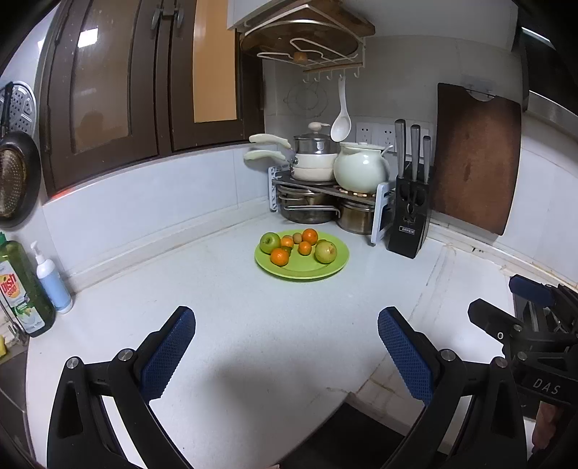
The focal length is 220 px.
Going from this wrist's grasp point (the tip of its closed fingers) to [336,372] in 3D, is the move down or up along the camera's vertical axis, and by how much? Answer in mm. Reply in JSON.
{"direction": "down", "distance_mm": 139}

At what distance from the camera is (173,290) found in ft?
1.388

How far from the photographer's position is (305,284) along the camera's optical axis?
0.440 meters

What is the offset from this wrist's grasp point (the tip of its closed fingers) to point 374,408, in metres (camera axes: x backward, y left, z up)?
(-0.078, -0.111, -0.171)

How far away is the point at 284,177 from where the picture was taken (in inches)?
28.44

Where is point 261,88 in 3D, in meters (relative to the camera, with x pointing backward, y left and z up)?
(-0.668, 0.093, 0.576)

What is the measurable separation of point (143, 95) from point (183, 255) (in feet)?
1.573

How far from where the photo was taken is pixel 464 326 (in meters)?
0.295

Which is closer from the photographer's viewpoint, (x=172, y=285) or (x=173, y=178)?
(x=172, y=285)

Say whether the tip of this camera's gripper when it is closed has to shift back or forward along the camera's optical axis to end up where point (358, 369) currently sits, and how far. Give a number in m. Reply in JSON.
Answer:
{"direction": "forward", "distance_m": 0.134}

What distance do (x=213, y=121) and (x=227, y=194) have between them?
0.836ft

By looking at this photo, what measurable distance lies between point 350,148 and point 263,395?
53.3 cm

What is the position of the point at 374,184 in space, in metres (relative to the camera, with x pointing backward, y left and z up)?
(-0.517, -0.221, 0.155)

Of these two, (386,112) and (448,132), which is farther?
(386,112)

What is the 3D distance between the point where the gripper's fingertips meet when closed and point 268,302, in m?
0.277

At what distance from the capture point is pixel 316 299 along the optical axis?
0.400 metres

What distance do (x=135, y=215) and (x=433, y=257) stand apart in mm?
801

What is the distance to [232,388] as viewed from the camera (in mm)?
244

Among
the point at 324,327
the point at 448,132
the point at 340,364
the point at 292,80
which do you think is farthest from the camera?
the point at 292,80

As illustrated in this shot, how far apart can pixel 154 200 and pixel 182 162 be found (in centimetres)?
13.0

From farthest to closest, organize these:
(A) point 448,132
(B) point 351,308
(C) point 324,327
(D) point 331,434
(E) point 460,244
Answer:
(E) point 460,244
(A) point 448,132
(B) point 351,308
(C) point 324,327
(D) point 331,434

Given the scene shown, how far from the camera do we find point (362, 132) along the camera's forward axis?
2.124 ft

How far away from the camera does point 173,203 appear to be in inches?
21.88

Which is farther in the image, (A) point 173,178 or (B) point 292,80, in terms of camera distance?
(B) point 292,80

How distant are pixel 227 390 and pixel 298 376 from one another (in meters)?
0.097

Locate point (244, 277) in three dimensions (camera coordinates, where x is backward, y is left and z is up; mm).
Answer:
(-464, 90, -68)

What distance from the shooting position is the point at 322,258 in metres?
0.478
